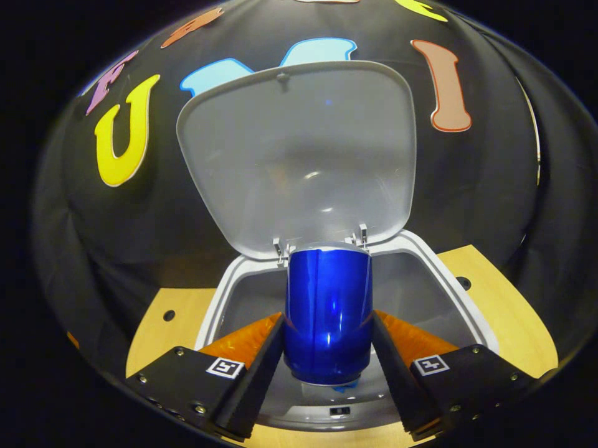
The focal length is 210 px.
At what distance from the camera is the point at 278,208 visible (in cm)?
17.0

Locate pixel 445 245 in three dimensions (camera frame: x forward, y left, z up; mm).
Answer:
(427, -374, -53)

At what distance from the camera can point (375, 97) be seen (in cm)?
10.5

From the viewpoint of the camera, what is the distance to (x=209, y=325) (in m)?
0.12

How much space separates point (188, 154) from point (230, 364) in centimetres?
15.5

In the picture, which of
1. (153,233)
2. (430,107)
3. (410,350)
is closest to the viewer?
(410,350)

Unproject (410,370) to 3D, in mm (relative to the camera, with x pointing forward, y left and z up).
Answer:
(55, -46, -70)

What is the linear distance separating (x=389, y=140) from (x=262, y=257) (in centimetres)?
16.1

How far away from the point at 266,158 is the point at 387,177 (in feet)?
0.30

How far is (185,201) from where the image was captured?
37.2cm

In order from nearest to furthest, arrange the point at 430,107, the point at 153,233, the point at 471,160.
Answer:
the point at 430,107 < the point at 471,160 < the point at 153,233

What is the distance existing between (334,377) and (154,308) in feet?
2.05

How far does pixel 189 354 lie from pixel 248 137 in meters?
0.15

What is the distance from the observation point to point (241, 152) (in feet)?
0.45

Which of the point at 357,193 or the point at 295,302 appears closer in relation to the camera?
the point at 295,302

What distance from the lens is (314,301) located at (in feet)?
0.35

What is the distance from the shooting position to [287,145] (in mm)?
133

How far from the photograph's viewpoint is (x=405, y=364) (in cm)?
6.0

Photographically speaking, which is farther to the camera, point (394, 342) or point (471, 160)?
point (471, 160)

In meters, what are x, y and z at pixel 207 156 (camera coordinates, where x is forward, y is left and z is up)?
(0.136, 0.069, 0.059)

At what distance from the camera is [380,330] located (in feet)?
0.33

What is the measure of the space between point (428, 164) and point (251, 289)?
37.9 cm
